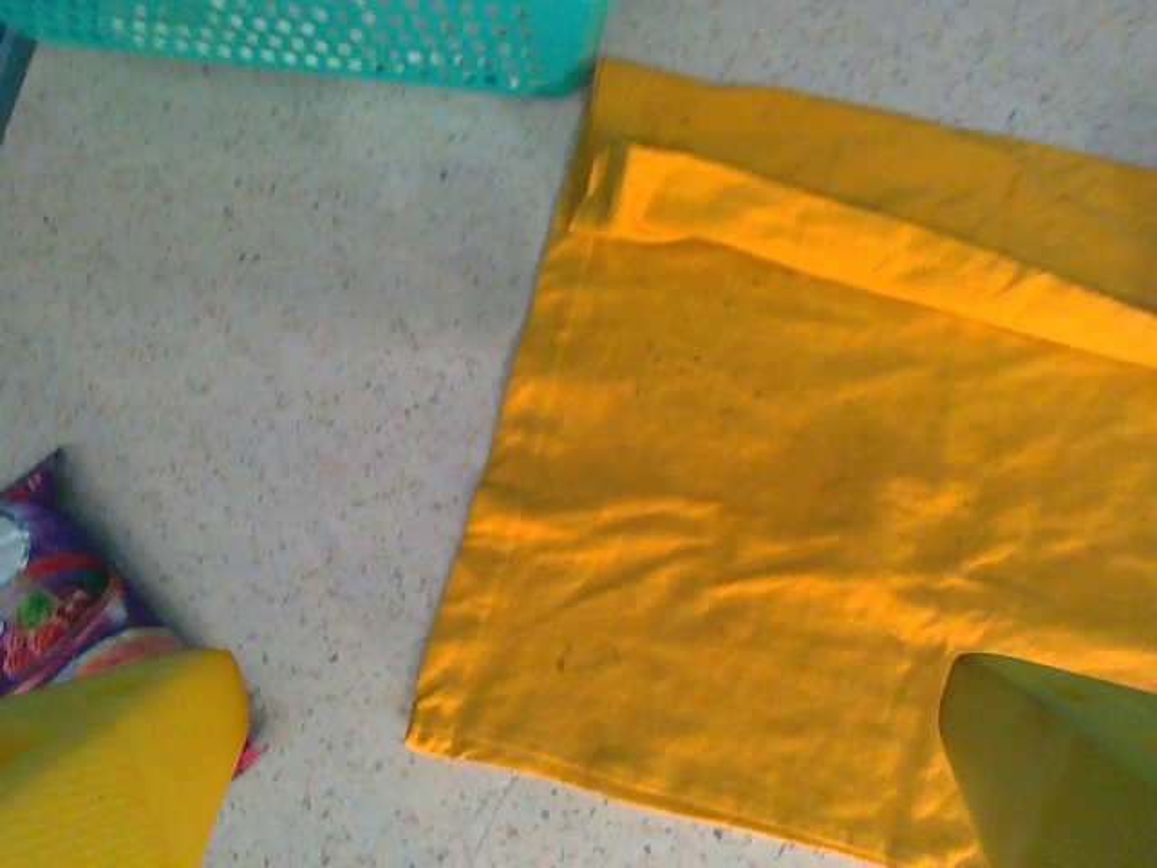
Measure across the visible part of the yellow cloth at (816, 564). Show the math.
True span ~ 31.5 cm
Edge pixels: (752, 826), (924, 124)
Span in pixels = sqrt((924 - 752)**2 + (826 - 124)**2) = 723 px
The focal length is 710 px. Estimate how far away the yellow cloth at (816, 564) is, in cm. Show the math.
Depth = focal length * true span / span in pixels = 710 * 31.5 / 723 = 30.9 cm
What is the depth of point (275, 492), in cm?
30.1
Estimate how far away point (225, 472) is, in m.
0.304
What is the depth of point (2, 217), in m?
0.333
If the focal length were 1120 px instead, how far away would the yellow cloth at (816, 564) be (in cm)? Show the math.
Depth = focal length * true span / span in pixels = 1120 * 31.5 / 723 = 48.8 cm
